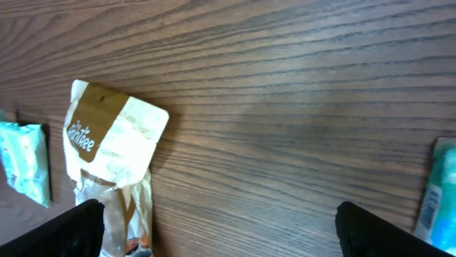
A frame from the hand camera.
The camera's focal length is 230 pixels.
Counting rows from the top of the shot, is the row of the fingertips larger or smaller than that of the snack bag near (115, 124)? Larger.
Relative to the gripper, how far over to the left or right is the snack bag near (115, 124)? Left by 0.10m.
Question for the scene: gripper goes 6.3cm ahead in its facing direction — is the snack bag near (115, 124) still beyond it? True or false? True.
